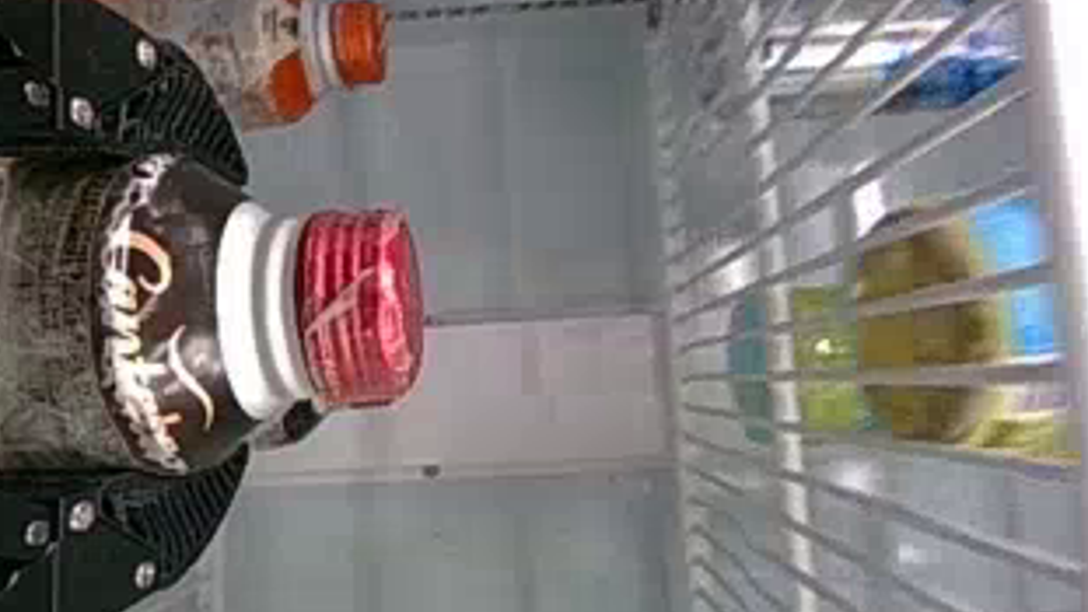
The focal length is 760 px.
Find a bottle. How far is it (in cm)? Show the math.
Position in the image: (110, 319)
Opposite edges: (139, 162), (139, 466)
Span in pixels = 466 - 162 = 304 px
Actual span ≈ 5.6 cm
Depth = focal length · actual span / span in pixels = 760 · 5.6 / 304 = 14.0 cm
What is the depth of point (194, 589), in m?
0.44
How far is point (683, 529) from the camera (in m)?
0.43
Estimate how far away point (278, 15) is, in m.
0.31
